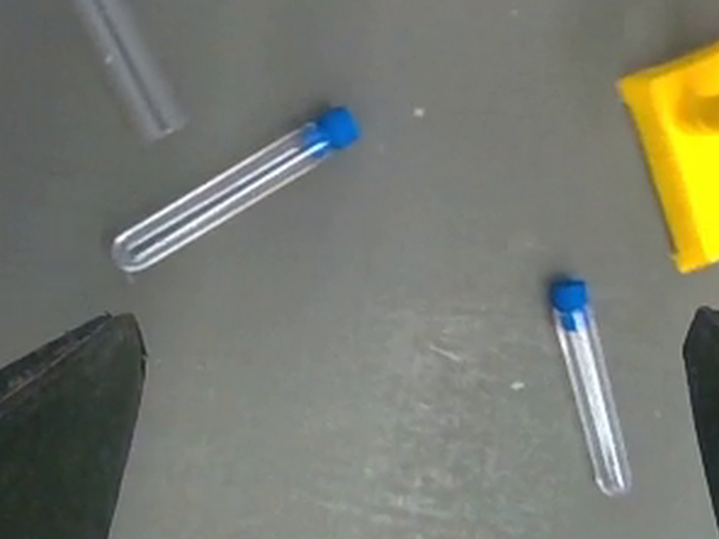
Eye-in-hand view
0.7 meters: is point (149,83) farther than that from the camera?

no

